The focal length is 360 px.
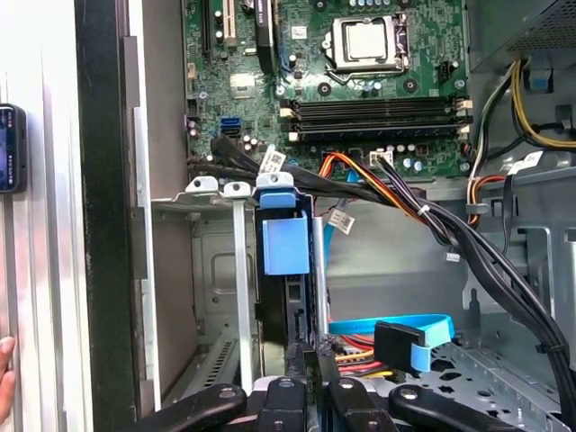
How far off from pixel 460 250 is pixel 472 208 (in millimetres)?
63

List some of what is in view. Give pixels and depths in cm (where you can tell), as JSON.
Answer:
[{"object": "disk", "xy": [285, 242], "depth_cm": 16.7}, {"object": "blue flat cable", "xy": [395, 327]}]

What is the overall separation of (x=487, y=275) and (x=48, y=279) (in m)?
0.358

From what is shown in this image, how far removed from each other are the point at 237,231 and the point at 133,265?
48mm

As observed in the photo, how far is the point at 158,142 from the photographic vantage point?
0.233 metres

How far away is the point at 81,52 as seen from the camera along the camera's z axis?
0.492 feet

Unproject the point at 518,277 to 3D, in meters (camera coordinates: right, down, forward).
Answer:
(0.140, 0.035, 0.214)

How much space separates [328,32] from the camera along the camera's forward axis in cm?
30.9

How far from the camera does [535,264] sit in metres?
0.300

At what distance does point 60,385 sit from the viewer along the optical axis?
32.5cm

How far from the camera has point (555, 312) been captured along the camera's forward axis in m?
0.219

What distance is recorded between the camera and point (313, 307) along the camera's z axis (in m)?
0.178

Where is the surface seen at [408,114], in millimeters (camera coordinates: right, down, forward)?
(102, -90, 302)

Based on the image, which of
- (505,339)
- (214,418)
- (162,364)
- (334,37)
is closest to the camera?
(214,418)

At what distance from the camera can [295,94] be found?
1.009ft

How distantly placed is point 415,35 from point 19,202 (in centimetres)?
38.8

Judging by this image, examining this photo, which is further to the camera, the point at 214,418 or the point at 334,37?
the point at 334,37

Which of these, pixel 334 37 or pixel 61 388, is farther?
pixel 61 388
